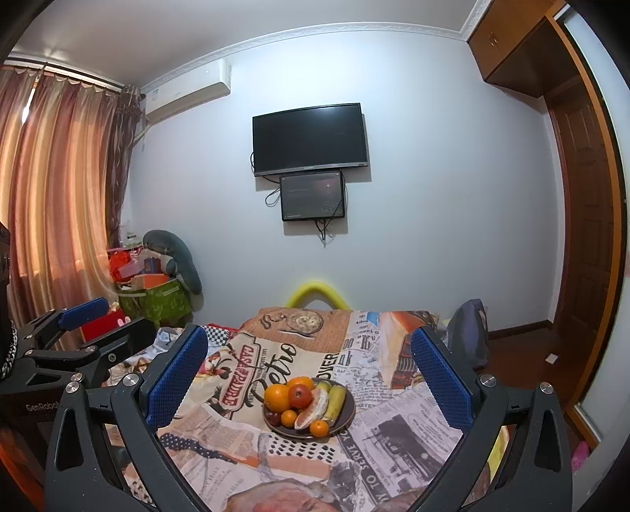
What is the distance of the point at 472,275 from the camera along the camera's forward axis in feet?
4.67

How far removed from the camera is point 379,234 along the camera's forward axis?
1.50m

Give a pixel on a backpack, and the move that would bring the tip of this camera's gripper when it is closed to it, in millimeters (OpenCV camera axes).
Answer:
(467, 335), offset (999, 433, 1112)

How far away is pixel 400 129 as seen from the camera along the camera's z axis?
1.35m

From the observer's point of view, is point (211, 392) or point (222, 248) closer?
point (211, 392)

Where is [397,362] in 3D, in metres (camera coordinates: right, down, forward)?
(0.245, 0.276, 0.591)

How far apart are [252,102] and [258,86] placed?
0.15m

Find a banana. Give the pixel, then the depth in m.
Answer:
(335,401), 0.436 m

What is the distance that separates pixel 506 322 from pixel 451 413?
2.09 metres

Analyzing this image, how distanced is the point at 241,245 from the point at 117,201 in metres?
1.28

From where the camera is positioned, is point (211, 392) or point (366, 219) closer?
point (211, 392)

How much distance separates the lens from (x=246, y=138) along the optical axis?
5.059 ft

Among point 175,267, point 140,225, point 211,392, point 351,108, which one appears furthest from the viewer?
point 140,225

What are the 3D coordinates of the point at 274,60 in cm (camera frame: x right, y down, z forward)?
(-25.3, -153.0, 138.6)

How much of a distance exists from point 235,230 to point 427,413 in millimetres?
1578

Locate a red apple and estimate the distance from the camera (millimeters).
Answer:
(300, 396), 411 millimeters

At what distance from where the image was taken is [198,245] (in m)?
1.74

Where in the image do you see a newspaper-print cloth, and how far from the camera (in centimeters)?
(221, 429), 38.8 centimeters

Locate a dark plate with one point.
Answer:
(347, 416)

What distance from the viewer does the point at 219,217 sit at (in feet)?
5.48

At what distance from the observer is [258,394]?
50.4 cm

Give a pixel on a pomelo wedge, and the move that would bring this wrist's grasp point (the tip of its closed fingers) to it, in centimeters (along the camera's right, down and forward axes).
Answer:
[314,410], offset (1.1, 24.4, 26.7)

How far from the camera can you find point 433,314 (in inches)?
33.27
